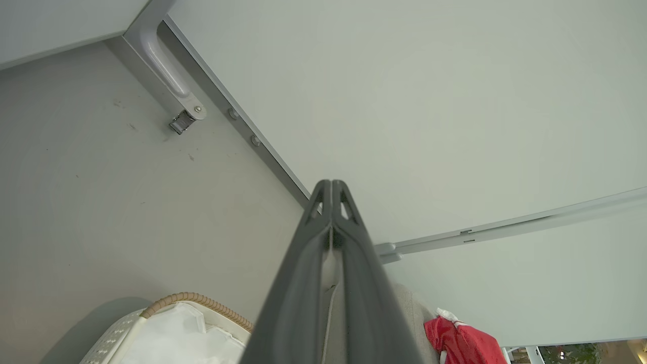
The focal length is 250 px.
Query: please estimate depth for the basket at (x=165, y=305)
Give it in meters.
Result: 0.31 m
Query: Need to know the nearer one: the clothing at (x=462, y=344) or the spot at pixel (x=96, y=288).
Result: The spot at pixel (x=96, y=288)
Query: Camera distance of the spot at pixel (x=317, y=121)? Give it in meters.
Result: 0.64 m
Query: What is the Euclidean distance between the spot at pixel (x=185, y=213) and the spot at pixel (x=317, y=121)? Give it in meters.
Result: 0.38 m
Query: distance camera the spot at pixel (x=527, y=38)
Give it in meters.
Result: 0.45 m
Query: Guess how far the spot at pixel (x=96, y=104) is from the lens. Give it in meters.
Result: 0.44 m
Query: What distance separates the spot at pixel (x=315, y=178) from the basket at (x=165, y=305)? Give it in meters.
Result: 0.52 m
